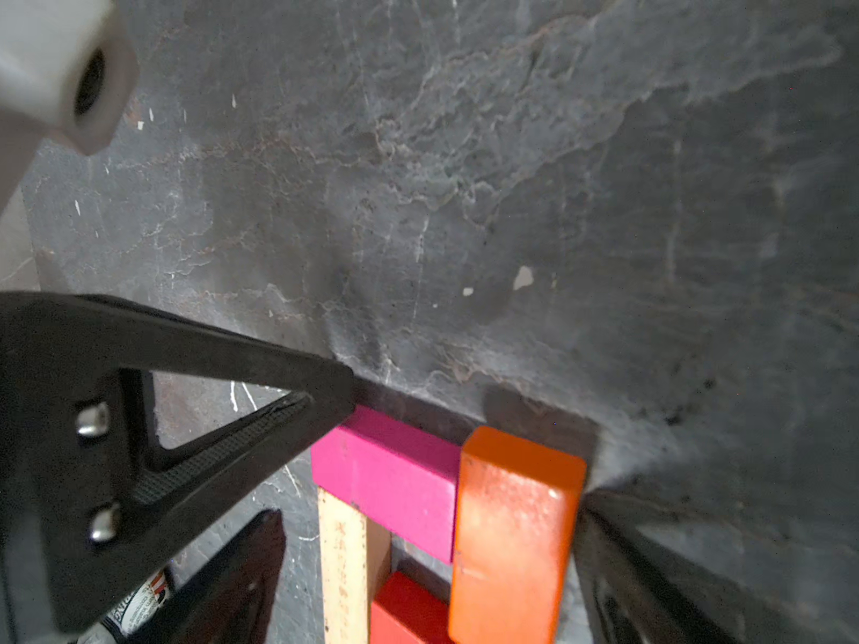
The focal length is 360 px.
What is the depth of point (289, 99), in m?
0.124
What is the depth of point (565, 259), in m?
0.086
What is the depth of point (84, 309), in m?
0.072
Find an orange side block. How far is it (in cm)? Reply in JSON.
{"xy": [519, 488], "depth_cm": 8.7}
